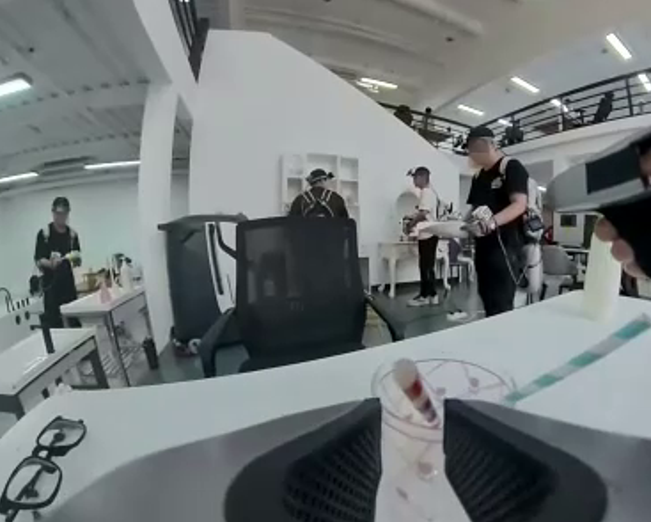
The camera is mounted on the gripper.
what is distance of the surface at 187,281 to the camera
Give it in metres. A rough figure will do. 2.21m
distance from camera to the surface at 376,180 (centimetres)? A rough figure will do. 383cm
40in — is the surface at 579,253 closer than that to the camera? no
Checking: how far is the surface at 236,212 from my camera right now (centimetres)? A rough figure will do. 350cm
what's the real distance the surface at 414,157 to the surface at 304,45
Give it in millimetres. 5623mm
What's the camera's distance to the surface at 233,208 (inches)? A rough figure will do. 137in
